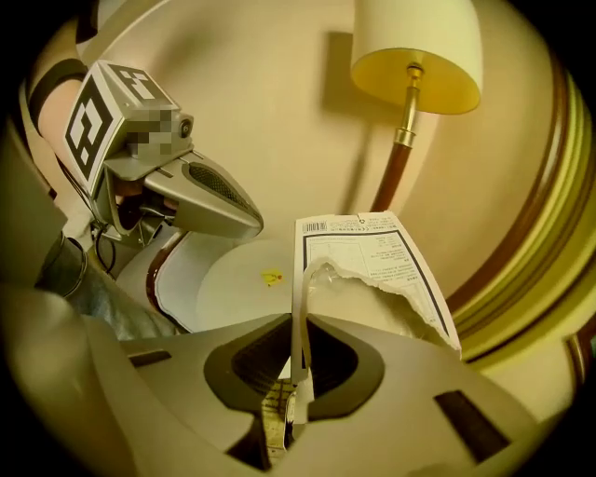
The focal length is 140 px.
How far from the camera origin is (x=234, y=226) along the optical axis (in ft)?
0.382

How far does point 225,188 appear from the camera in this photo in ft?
0.426

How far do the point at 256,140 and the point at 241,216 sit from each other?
0.695m

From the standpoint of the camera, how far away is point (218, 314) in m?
0.333

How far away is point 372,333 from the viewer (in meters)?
0.063

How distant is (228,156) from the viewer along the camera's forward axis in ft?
2.125

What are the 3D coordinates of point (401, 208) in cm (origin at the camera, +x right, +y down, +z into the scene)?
(62.3, -20.2, 73.5)

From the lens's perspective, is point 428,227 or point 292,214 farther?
point 292,214

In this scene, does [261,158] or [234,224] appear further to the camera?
[261,158]

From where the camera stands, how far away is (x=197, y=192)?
9.1 cm

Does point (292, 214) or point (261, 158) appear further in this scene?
point (292, 214)

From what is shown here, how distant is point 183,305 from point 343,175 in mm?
905

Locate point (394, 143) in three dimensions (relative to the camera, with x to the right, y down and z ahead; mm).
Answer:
(304, -315, 345)

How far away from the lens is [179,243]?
0.388 meters

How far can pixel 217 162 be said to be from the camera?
0.669m

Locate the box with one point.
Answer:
(376, 266)

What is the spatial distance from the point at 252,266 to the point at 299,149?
1.894 feet

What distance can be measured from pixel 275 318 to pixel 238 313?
33.0 centimetres
